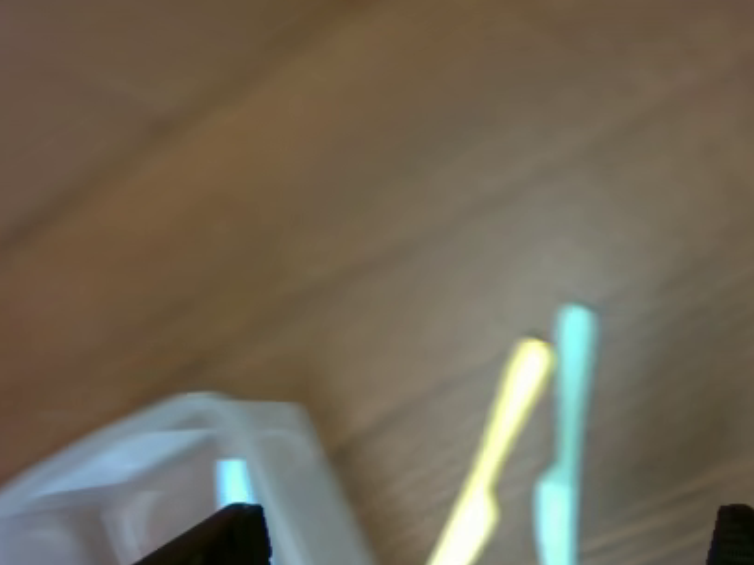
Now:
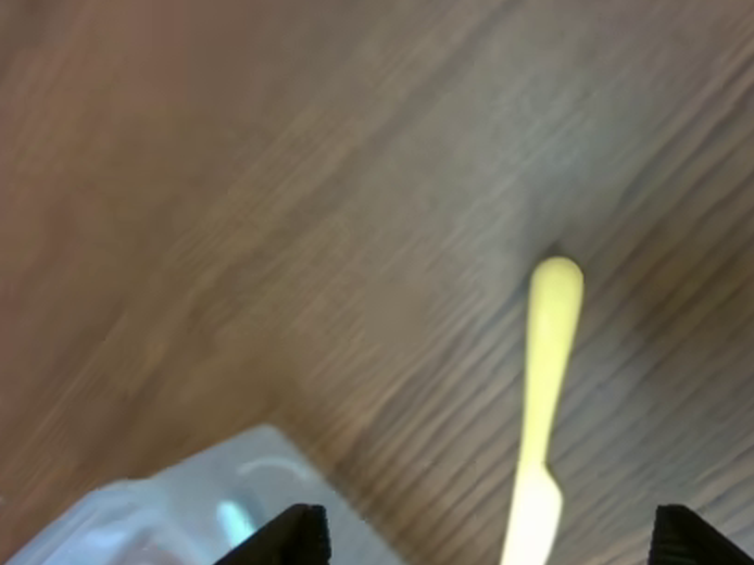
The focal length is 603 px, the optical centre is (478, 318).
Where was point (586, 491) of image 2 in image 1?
[514, 517]
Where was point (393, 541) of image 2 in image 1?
[355, 522]
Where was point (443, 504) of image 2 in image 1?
[404, 501]
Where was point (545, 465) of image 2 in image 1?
[488, 491]
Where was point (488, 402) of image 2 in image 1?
[461, 432]
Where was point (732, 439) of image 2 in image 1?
[628, 505]
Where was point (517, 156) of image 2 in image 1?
[531, 266]
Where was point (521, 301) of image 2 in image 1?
[506, 364]
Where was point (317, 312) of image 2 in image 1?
[359, 333]
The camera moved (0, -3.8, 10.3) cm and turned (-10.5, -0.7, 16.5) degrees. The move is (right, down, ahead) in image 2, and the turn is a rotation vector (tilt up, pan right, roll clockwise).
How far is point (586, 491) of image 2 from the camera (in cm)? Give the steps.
Same point in image 1: (514, 517)
Lens distortion: small
Without the rotation = (514, 517) rotated by (10.5, 0.7, -16.5) degrees = (557, 383)
Shift in y = 383 - 491 = -108 px
Pixels from centre = 383 - 318 = 65 px
Depth = (focal length · move down - pixels from centre · move ahead) / shift = (603 · (-3.8) - 65 · 10.3) / (-108) = (-2291.4 - 669.5) / (-108) = -2960.9 / (-108) = 27.4 cm
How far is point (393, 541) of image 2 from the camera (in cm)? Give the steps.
Same point in image 1: (355, 522)
Lens distortion: small
Without the rotation = (355, 522) rotated by (10.5, 0.7, -16.5) degrees = (413, 430)
Shift in y = 430 - 541 = -111 px
Pixels from centre = 430 - 318 = 112 px
Depth = (focal length · move down - pixels from centre · move ahead) / shift = (603 · (-3.8) - 112 · 10.3) / (-111) = (-2291.4 - 1153.6) / (-111) = -3445 / (-111) = 31.0 cm
